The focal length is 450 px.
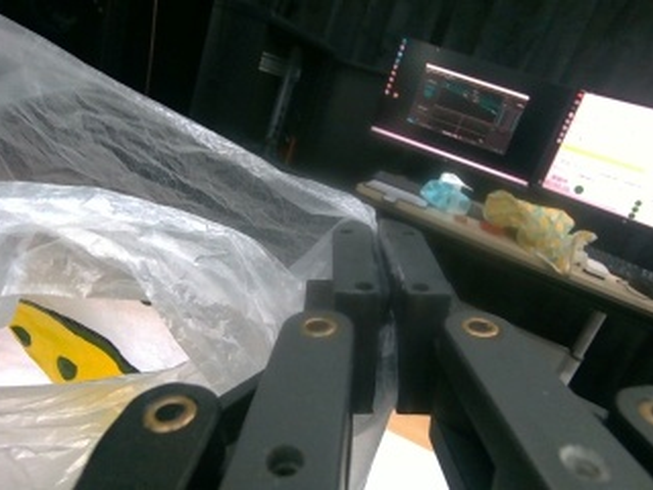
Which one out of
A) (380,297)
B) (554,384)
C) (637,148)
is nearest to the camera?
(554,384)

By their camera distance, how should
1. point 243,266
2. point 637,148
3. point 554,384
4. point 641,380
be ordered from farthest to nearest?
point 641,380
point 637,148
point 243,266
point 554,384

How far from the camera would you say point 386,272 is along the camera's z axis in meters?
0.092

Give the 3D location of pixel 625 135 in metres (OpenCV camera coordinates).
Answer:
(0.935, -0.341, 1.351)

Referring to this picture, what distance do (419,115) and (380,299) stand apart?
5.289 feet

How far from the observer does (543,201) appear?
149.1 centimetres

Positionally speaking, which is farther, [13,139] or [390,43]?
[390,43]

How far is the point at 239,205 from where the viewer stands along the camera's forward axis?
0.161 metres

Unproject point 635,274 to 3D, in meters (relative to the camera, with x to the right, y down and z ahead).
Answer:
(0.889, 0.085, 1.242)

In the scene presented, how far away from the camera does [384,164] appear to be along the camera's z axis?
73.51 inches

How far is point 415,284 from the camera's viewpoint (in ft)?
0.261

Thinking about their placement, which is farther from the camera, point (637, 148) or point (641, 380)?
point (641, 380)

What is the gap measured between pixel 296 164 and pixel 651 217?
1409 millimetres

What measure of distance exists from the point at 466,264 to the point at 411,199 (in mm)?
454

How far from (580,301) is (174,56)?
4.810ft

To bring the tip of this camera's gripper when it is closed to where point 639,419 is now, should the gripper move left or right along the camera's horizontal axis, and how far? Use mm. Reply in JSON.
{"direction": "right", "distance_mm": 28}

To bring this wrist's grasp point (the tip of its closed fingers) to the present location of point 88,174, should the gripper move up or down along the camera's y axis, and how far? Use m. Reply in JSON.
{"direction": "up", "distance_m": 0.032}

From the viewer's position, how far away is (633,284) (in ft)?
3.870

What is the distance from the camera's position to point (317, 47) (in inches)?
74.96

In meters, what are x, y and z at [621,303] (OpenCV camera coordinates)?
(0.714, 0.141, 1.047)

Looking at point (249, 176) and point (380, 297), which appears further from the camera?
point (249, 176)

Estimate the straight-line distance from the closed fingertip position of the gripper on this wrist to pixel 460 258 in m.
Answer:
1.619

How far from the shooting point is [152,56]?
149.4 centimetres

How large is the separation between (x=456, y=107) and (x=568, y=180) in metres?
0.451

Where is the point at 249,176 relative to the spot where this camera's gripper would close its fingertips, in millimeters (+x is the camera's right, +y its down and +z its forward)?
(-39, -31, 47)

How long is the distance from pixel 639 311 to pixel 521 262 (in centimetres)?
29.5

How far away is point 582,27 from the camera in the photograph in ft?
5.541
